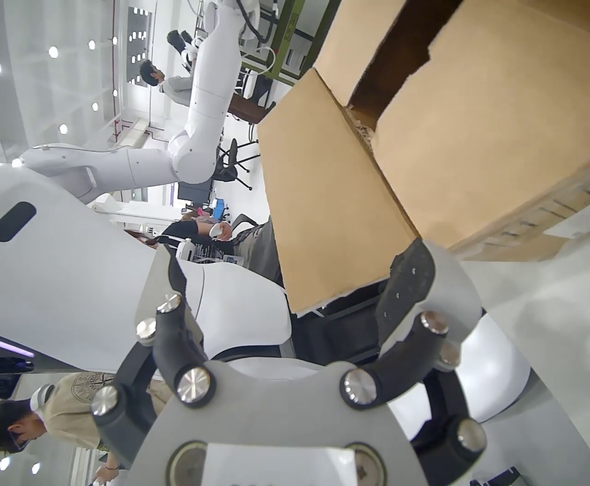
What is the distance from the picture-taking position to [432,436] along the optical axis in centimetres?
6.1

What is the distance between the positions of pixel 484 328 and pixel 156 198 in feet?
20.304

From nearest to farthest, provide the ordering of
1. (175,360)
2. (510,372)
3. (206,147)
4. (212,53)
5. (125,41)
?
(175,360)
(510,372)
(212,53)
(206,147)
(125,41)

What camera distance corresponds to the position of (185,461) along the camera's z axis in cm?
4.4

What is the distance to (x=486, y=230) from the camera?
4.26 inches

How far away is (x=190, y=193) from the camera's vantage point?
13.918 ft

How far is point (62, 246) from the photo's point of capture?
11.01 inches

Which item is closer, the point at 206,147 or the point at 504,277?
the point at 504,277

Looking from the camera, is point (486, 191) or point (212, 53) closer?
point (486, 191)

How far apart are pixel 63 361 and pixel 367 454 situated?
15.62 inches

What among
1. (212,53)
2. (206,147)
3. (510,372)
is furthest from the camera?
(206,147)

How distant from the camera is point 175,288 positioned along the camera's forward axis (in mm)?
93

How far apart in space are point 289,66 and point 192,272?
202.5 cm

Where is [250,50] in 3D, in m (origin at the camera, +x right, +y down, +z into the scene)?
(-0.284, -1.454, 1.658)

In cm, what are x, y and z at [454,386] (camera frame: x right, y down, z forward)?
(5.5, 4.9, 6.7)

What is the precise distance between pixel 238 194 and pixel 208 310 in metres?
3.781

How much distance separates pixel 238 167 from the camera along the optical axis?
383.2 centimetres

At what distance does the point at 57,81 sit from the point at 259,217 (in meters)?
4.930

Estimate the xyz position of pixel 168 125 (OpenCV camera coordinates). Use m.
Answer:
(-2.854, -2.666, 5.198)

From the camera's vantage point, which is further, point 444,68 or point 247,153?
point 247,153

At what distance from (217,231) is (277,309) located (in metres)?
0.811

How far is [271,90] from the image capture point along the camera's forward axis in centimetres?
311.7

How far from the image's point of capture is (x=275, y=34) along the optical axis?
155.7 centimetres
